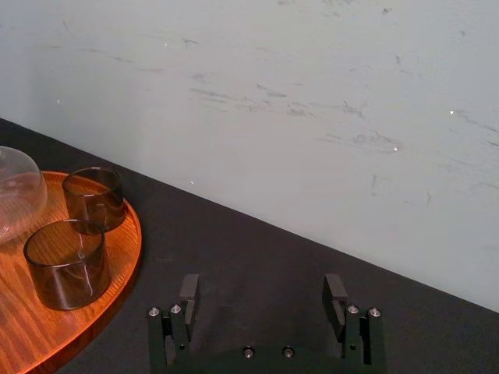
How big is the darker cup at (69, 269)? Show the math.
Real size ≈ 8.8 cm
Opposite edges: (58, 221), (79, 306)
Size in pixels = sqrt((79 - 58)^2 + (306 - 221)^2) = 88 px
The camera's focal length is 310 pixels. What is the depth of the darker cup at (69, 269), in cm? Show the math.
Distance from the camera = focal length * real size / size in pixels = 310 * 8.8 / 88 = 31.0 cm
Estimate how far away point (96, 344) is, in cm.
26.6
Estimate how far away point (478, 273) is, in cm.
36.7
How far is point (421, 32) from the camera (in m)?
0.292
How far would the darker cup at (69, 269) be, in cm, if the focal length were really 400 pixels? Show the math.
Distance from the camera = focal length * real size / size in pixels = 400 * 8.8 / 88 = 40.0 cm
